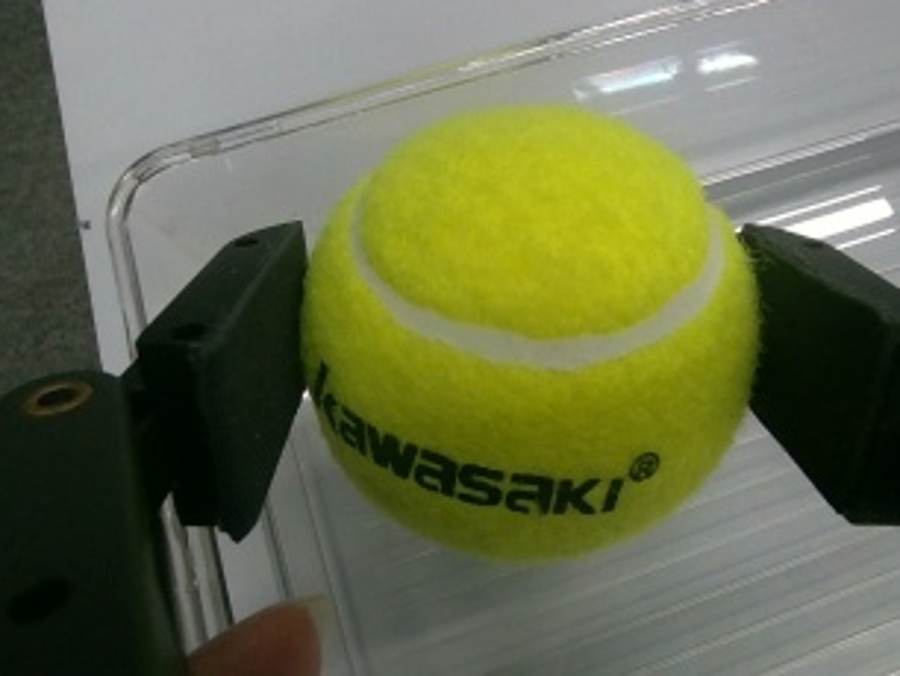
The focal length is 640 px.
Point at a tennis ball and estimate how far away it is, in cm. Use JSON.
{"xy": [527, 310], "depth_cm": 8.0}
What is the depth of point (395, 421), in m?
0.085
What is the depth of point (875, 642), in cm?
15.2
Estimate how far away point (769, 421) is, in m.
0.100
